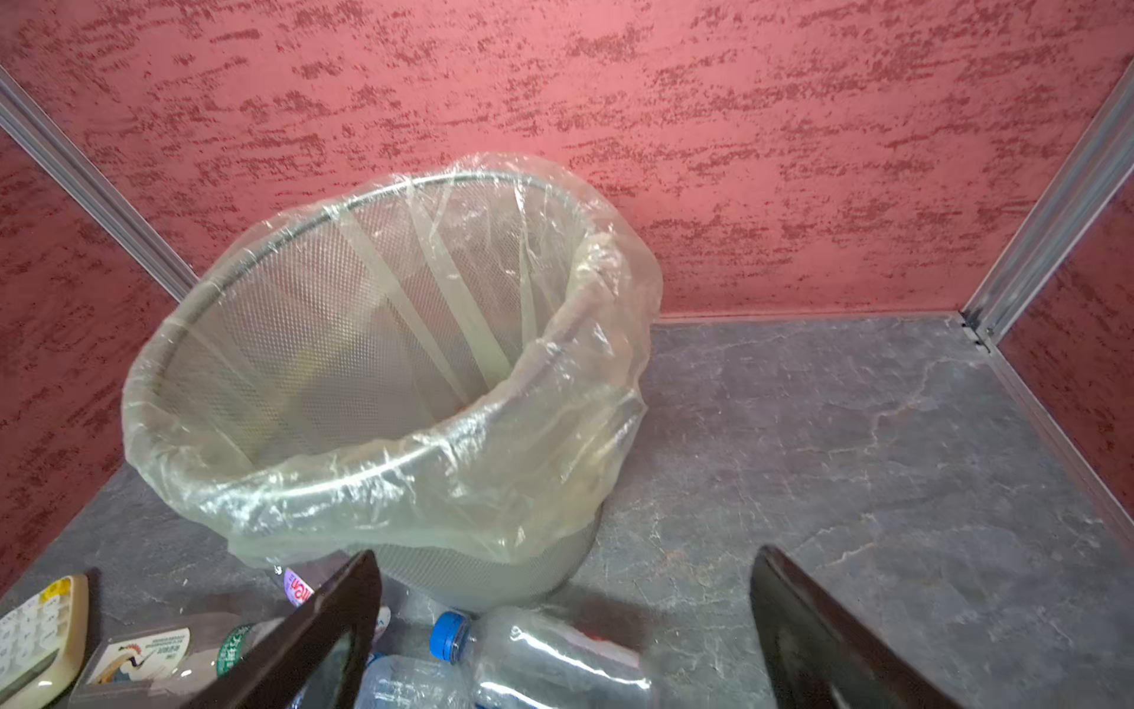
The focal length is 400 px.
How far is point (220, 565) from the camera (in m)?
0.44
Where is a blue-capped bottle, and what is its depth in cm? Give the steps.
Pixel: (525, 660)
Edges: (438, 658), (641, 658)
Size in pixels = 641 - 438 = 203 px
Actual size ≈ 15.9 cm
Depth = focal length * actual size / size in pixels = 400 * 15.9 / 203 = 31.3 cm
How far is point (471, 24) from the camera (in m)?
0.38
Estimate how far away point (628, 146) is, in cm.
43.7
